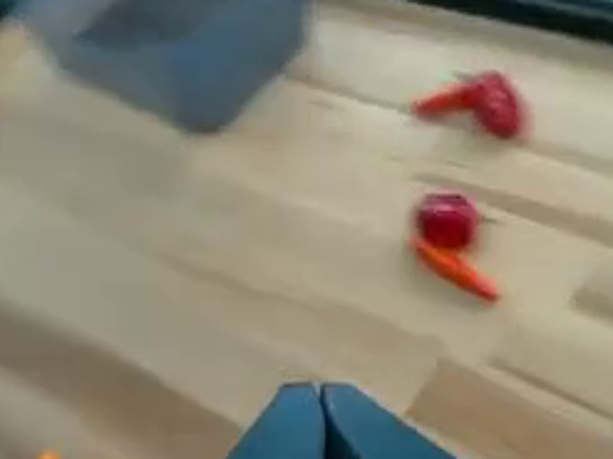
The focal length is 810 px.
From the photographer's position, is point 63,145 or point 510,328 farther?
point 63,145

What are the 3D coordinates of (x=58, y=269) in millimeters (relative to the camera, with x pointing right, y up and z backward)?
(-157, -25, -499)

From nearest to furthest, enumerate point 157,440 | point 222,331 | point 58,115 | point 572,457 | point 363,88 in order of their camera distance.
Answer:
point 572,457 → point 157,440 → point 222,331 → point 363,88 → point 58,115

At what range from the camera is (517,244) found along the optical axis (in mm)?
444

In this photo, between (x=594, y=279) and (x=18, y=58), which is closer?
(x=594, y=279)

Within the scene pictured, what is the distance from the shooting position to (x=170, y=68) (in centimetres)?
48.5

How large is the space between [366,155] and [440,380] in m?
0.159

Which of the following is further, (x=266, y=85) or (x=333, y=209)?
(x=266, y=85)

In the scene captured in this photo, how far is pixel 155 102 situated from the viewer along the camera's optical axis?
0.540 meters

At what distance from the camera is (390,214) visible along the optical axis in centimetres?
47.4

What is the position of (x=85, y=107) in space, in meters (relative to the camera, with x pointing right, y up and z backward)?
(-0.162, 0.088, -0.587)

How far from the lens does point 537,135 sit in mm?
488

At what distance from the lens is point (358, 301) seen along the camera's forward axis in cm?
44.3

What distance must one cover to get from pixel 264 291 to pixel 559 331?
159 mm

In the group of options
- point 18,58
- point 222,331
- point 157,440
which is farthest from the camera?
point 18,58

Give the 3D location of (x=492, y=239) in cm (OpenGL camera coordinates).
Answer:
(10.1, -0.6, -45.0)

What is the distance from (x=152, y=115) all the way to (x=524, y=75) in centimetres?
24.6

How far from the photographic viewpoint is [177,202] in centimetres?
51.3

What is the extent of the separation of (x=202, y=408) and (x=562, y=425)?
179 mm

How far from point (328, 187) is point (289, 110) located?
75 mm

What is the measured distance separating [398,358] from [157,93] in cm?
23.7

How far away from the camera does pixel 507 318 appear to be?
1.373 feet

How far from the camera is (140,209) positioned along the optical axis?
51.5 centimetres
